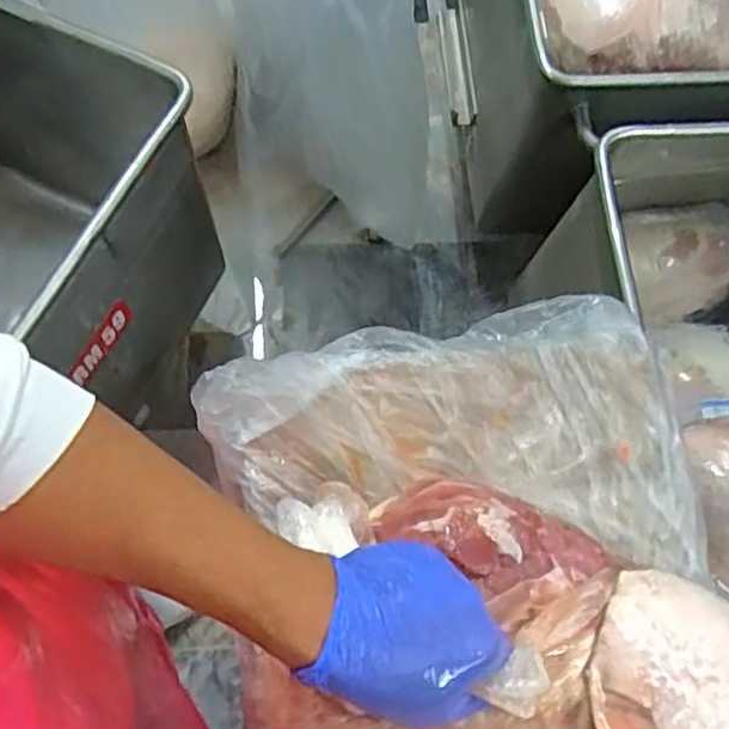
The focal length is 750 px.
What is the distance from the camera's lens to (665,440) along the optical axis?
697 millimetres

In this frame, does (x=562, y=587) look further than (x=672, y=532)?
No

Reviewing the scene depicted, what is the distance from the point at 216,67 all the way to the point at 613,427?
3.648ft

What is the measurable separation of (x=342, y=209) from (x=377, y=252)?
0.120 m

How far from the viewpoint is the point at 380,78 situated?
123.3cm

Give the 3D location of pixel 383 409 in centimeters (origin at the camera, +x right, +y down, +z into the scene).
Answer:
(1.6, 4.2, 70.4)

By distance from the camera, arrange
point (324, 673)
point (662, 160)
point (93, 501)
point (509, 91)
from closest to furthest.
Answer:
point (93, 501)
point (324, 673)
point (662, 160)
point (509, 91)

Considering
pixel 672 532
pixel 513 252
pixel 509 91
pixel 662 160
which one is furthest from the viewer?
pixel 513 252

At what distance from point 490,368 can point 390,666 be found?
0.364 metres

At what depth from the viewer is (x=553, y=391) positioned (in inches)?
27.75

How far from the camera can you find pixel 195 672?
1.348m

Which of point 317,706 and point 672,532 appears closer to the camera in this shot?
point 317,706

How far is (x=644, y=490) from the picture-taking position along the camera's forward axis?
26.95 inches

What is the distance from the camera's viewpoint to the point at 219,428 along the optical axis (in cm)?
69.9

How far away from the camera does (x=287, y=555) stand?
408 millimetres

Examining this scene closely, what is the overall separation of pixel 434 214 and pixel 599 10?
0.604m

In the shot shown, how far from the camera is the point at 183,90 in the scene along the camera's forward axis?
2.950 ft

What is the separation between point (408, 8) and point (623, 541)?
796 mm

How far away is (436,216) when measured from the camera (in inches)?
60.80

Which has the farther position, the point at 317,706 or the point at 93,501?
the point at 317,706

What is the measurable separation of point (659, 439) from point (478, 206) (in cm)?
81.5

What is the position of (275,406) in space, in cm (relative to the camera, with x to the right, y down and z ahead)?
(-8.4, 3.9, 69.0)

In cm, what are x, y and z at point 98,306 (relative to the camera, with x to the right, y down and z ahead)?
(-35.1, -7.7, 96.5)
